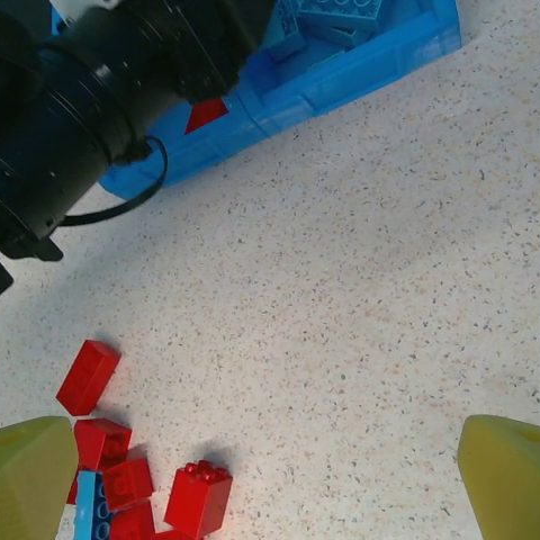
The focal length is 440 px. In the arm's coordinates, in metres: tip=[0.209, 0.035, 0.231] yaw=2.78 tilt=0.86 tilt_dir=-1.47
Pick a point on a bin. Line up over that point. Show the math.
Bin: at (370, 62)
Going straight down, the gripper lands at: (426, 414)
Offset right in the picture ≈ -0.002 m
Offset up in the picture ≈ 0.228 m
Picture right, in the arm's axes = (cos(yaw), sin(yaw)) = (cos(2.78), sin(2.78)) = (-0.935, 0.354)
Picture up, in the arm's axes = (-sin(yaw), cos(yaw)) = (-0.354, -0.935)
Move = offset right × picture right + offset up × picture up = -0.002 × (-0.935, 0.354) + 0.228 × (-0.354, -0.935) = (-0.079, -0.214) m
New position = tip + move = (0.209, 0.035) + (-0.079, -0.214) = (0.130, -0.179) m
Length of the move = √((-0.079)² + (-0.214)²) = 0.228 m
Lined up already (within 0.02 m)? 0.228 ≥ 0.02, so no
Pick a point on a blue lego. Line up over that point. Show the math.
Blue lego: at (89, 509)
Going straight down, the gripper lands at: (426, 414)
Offset right in the picture ≈ -0.263 m
Offset up in the picture ≈ -0.074 m
Picture right, in the arm's axes = (cos(yaw), sin(yaw)) = (cos(2.78), sin(2.78)) = (-0.935, 0.354)
Picture up, in the arm's axes = (-sin(yaw), cos(yaw)) = (-0.354, -0.935)
Move = offset right × picture right + offset up × picture up = -0.263 × (-0.935, 0.354) + (-0.074) × (-0.354, -0.935) = (0.272, -0.024) m
New position = tip + move = (0.209, 0.035) + (0.272, -0.024) = (0.481, 0.011) m
Length of the move = √(0.272² + (-0.024)²) = 0.273 m
Lined up already (within 0.02 m)? 0.273 ≥ 0.02, so no
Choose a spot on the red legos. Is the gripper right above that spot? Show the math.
Red legos: at (123, 461)
Going straight down, the gripper lands at: (426, 414)
Offset right in the picture ≈ -0.258 m
Offset up in the picture ≈ -0.040 m
Picture right, in the arm's axes = (cos(yaw), sin(yaw)) = (cos(2.78), sin(2.78)) = (-0.935, 0.354)
Picture up, in the arm's axes = (-sin(yaw), cos(yaw)) = (-0.354, -0.935)
Move = offset right × picture right + offset up × picture up = -0.258 × (-0.935, 0.354) + (-0.040) × (-0.354, -0.935) = (0.255, -0.054) m
New position = tip + move = (0.209, 0.035) + (0.255, -0.054) = (0.464, -0.019) m
Length of the move = √(0.255² + (-0.054)²) = 0.261 m
Lined up (within 0.02 m)? 0.261 ≥ 0.02, so no
